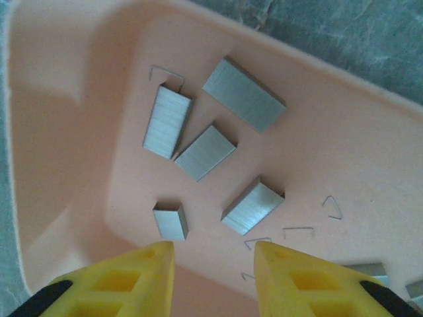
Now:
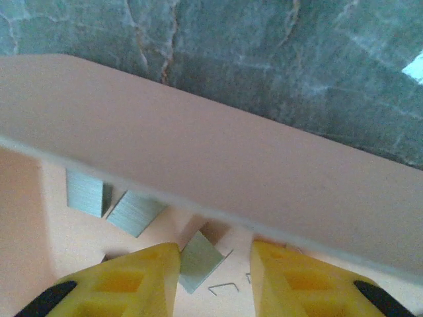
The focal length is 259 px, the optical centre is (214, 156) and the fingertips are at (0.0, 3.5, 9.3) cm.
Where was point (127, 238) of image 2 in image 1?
[186, 182]
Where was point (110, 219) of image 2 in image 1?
[178, 161]
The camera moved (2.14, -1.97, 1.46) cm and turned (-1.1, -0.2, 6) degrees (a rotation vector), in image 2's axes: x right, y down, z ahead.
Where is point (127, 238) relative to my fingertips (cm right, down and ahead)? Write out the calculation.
In image 1: (186, 182)
Lens distortion: small
Corrected for the turn = (186, 182) rotated by (1.1, 0.2, -6) degrees = (190, 180)
Disparity in x = 190 - 127 = 63 px
Pixels from centre = 190 - 214 = -24 px
Depth = (focal length * move right - pixels from centre * move ahead) / disparity = (259 * 2.14 - (-24) * 1.46) / 63 = (554.26 - (-35.04)) / 63 = 589.3 / 63 = 9.4 cm
Right of the camera = (x - centre x) * depth / focal length = (127 - 214) * 9.4 / 259 = -3.2 cm
Down from the camera = (y - centre y) * depth / focal length = (238 - 156) * 9.4 / 259 = 3.0 cm
Offset = (right, down, depth) - fingertips = (-3.2, 3.0, 9.4) - (0.0, 3.5, 9.3) = (-3.2, -0.5, 0.1) cm
Would closing now pinch that exact spot? maybe
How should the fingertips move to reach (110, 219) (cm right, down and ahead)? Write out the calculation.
In image 1: (178, 161)
Lens distortion: small
Corrected for the turn = (178, 161) rotated by (1.1, 0.2, -6) degrees = (179, 160)
Disparity in x = 179 - 110 = 69 px
Pixels from centre = 179 - 214 = -35 px
Depth = (focal length * move right - pixels from centre * move ahead) / disparity = (259 * 2.14 - (-35) * 1.46) / 69 = (554.26 - (-51.1)) / 69 = 605.36 / 69 = 8.8 cm
Right of the camera = (x - centre x) * depth / focal length = (110 - 214) * 8.8 / 259 = -3.5 cm
Down from the camera = (y - centre y) * depth / focal length = (219 - 156) * 8.8 / 259 = 2.1 cm
Offset = (right, down, depth) - fingertips = (-3.5, 2.1, 8.8) - (0.0, 3.5, 9.3) = (-3.5, -1.4, -0.5) cm
Would closing now pinch that exact spot? maybe
